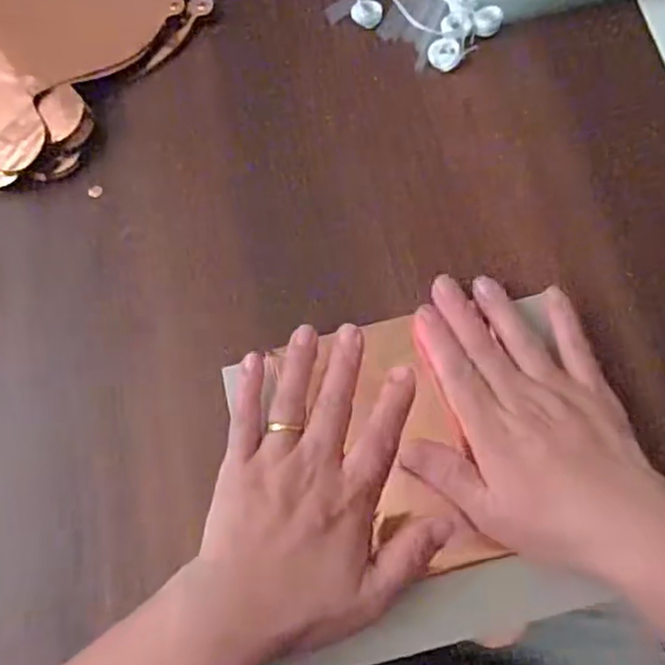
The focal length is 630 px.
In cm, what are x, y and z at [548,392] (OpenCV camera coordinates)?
(11.0, 3.0, 32.0)

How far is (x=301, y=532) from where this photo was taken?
29.0 centimetres

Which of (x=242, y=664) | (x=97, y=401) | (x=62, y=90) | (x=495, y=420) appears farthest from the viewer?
(x=62, y=90)

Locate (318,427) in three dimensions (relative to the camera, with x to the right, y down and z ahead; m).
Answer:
(-0.007, 0.049, 0.323)

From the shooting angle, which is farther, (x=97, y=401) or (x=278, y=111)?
(x=278, y=111)

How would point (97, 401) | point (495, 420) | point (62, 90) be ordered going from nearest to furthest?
point (495, 420), point (97, 401), point (62, 90)

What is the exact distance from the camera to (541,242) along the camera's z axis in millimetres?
376

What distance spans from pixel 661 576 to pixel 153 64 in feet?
1.34

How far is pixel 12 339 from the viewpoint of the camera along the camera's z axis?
0.36m

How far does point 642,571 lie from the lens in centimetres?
27.5

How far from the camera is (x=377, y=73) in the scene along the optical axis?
16.27 inches

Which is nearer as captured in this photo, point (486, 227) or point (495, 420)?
point (495, 420)

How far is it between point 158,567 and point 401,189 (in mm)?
258

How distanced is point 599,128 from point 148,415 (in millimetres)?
330

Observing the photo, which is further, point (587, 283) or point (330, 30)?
point (330, 30)

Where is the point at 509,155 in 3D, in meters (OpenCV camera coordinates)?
(0.113, -0.112, 0.399)

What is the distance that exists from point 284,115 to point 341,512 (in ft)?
0.83

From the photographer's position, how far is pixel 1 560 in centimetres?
32.3

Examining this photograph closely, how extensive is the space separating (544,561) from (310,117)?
0.29 meters

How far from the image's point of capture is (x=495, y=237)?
0.38 metres

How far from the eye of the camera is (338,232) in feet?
1.27

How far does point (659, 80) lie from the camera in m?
0.41

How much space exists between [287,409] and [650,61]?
0.33 metres
